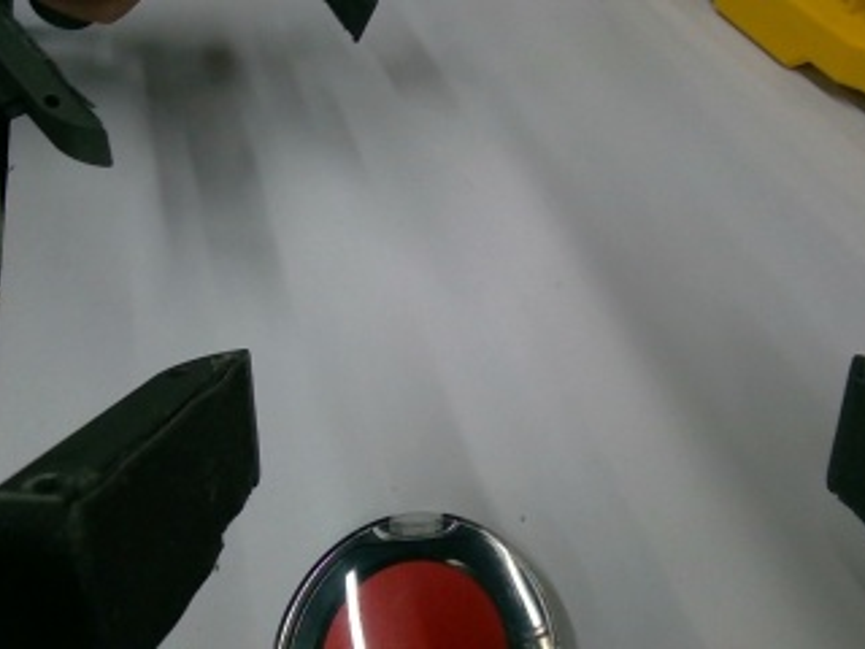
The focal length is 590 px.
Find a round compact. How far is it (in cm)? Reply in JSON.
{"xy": [423, 585], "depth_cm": 13.1}
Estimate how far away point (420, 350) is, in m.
0.174
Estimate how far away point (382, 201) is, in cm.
20.9
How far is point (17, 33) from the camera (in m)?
0.143
